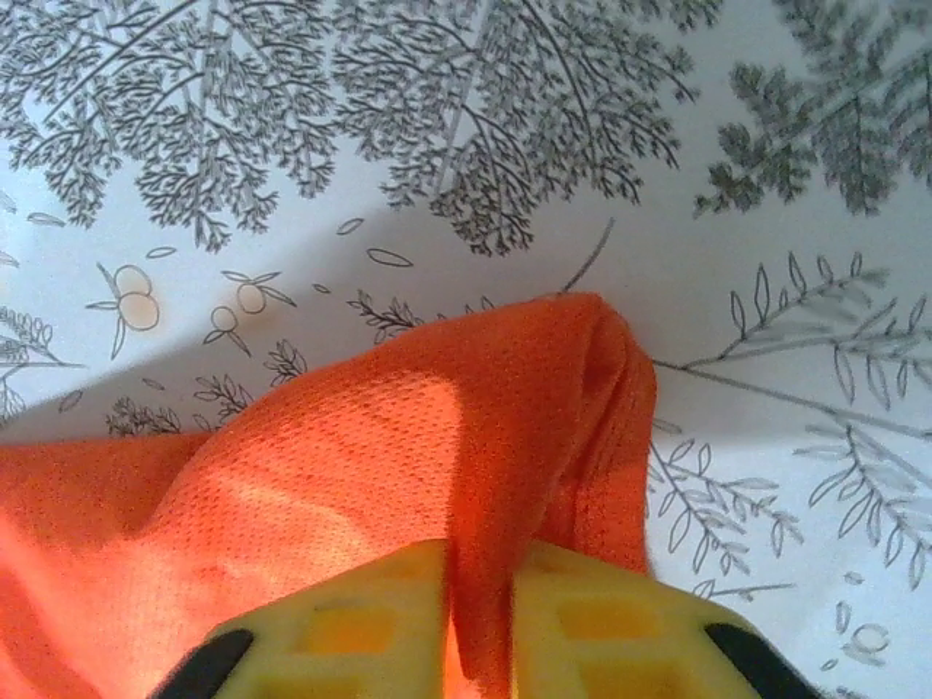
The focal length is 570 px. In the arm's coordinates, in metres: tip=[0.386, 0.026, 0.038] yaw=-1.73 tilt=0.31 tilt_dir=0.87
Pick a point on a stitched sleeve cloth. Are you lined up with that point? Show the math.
Stitched sleeve cloth: pixel (490, 430)
Spot straight below the gripper: (509, 486)
Gap right in the picture ≈ 0.001 m
Gap up in the picture ≈ 0.023 m
Picture right, in the arm's axes = (cos(yaw), sin(yaw)) = (cos(-1.73), sin(-1.73)) = (-0.159, -0.987)
Picture up, in the arm's axes = (-sin(yaw), cos(yaw)) = (0.987, -0.159)
Move = gap right · picture right + gap up · picture up = 0.001 · (-0.159, -0.987) + 0.023 · (0.987, -0.159) = (0.023, -0.005) m
Target = tip + move = (0.386, 0.026) + (0.023, -0.005) = (0.409, 0.021) m
Distance to move = √(0.023² + (-0.005)²) = 0.024 m
Lined up (within 0.02 m)? 0.024 ≥ 0.02, so no
